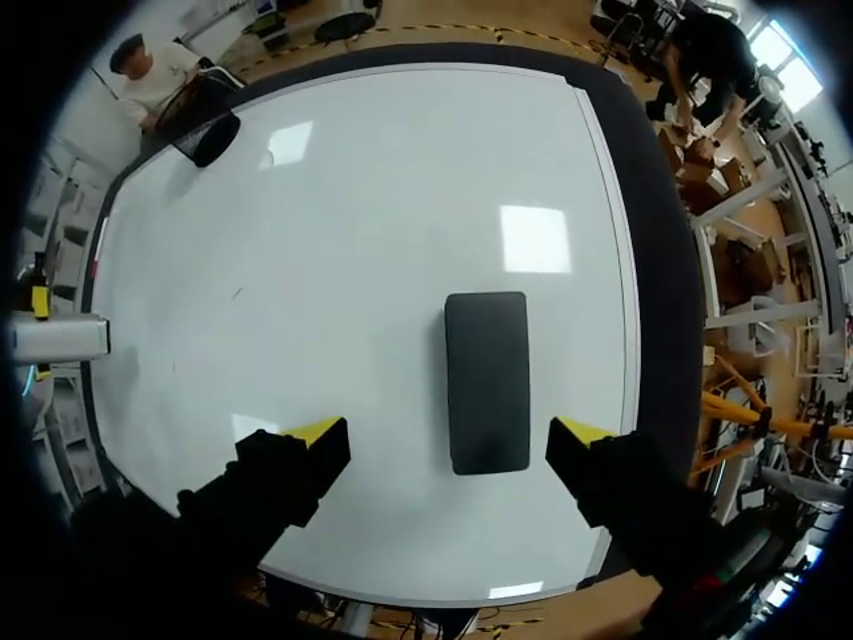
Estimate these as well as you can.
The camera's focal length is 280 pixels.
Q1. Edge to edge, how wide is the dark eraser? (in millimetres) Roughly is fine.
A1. 47 mm

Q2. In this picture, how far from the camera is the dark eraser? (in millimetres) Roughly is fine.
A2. 153 mm

